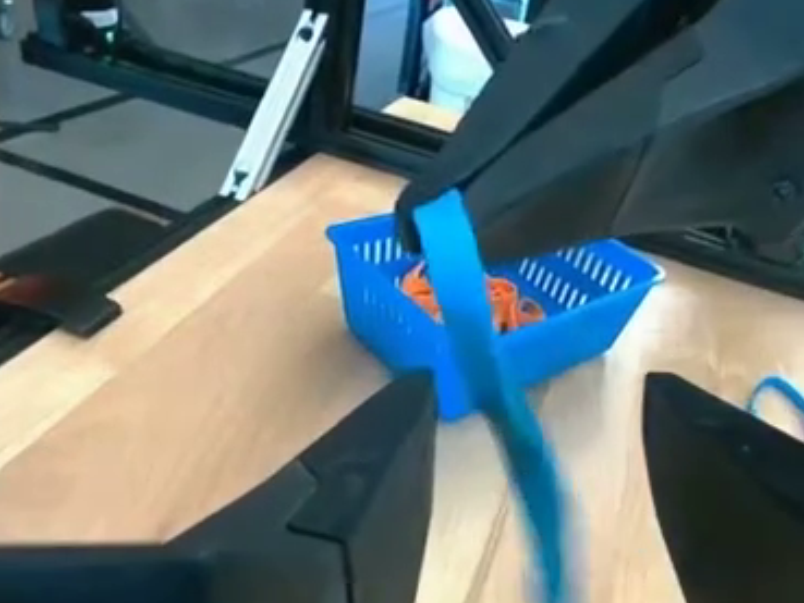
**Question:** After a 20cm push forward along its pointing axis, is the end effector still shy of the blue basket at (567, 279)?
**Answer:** yes

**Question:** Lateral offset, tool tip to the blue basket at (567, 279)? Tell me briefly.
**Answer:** 4.1cm right, roughly.

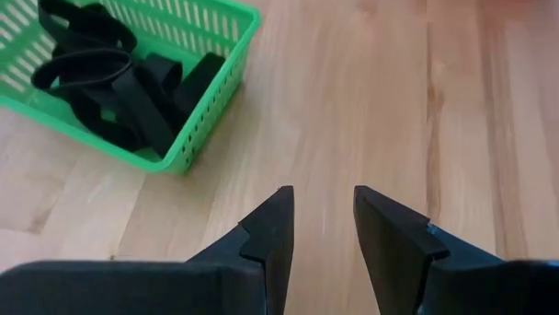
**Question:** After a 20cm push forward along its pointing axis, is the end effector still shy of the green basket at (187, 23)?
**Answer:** no

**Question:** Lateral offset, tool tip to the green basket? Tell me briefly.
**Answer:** 8.5cm left, roughly.

